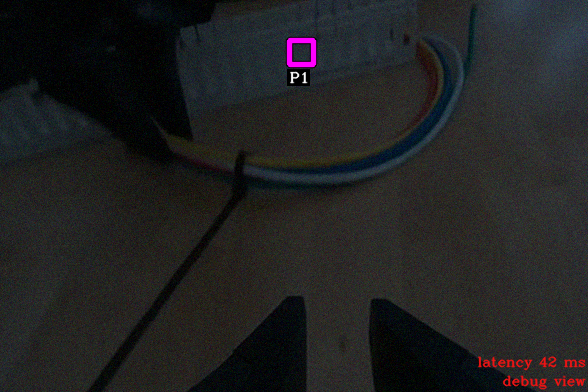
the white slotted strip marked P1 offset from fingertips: 0 inches to the left, 3 inches up, 10 inches forward
